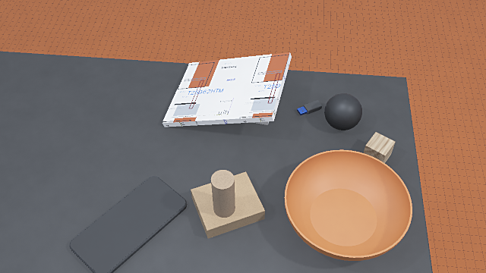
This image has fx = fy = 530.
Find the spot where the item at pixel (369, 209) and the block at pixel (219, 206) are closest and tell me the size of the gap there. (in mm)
30 millimetres

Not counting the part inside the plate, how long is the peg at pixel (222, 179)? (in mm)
68 millimetres

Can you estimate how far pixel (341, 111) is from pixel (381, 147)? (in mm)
78 millimetres

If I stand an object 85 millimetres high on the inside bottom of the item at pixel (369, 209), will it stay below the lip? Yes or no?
no

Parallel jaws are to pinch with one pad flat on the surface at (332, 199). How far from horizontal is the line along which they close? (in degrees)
90 degrees

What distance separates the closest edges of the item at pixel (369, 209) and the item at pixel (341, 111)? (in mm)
62 millimetres

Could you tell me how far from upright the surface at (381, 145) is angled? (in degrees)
90 degrees

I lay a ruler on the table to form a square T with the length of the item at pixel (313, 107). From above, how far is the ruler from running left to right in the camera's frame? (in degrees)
64 degrees

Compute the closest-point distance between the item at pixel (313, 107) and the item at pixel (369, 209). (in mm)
114 millimetres

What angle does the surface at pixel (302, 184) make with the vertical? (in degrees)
46 degrees

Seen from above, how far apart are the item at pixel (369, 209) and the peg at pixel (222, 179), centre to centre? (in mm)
161 millimetres

